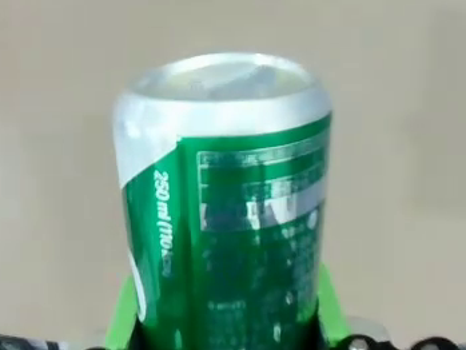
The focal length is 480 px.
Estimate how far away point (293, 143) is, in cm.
10.9
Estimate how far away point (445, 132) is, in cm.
32.1
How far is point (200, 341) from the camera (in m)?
0.121
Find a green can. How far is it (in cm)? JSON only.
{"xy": [226, 213], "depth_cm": 11.1}
